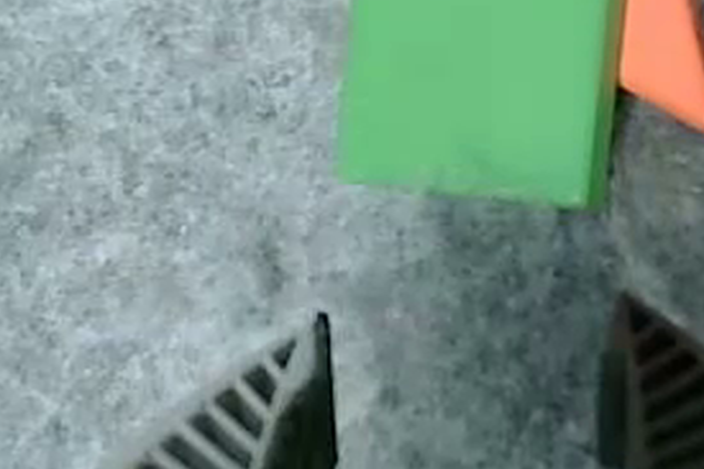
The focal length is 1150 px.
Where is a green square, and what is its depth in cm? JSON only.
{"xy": [487, 21], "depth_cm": 14.4}
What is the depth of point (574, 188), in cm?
13.8
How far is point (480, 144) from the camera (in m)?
0.141
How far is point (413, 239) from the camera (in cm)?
15.1
